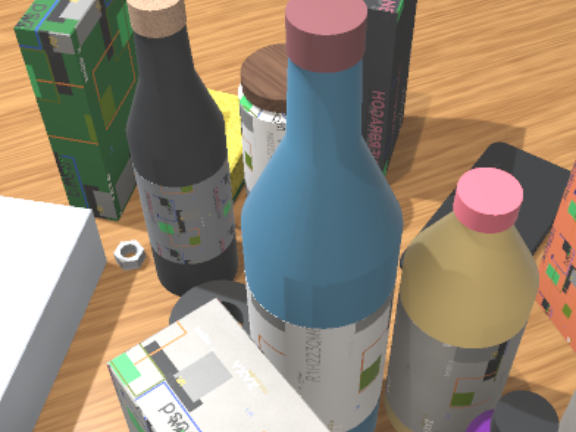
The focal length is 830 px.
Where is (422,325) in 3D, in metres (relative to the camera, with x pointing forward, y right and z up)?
(0.425, 0.069, -0.056)

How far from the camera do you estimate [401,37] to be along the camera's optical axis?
574 millimetres

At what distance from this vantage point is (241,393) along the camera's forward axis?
349mm

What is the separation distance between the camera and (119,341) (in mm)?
565

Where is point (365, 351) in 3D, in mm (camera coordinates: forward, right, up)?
(419, 39, -69)

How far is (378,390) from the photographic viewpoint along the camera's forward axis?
18.67 inches

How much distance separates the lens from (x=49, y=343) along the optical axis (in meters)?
0.528

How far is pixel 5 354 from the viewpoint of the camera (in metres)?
0.491

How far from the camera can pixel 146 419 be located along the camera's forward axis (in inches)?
13.48

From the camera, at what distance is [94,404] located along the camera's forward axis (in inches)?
21.02

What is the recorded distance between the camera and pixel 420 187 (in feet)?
2.152
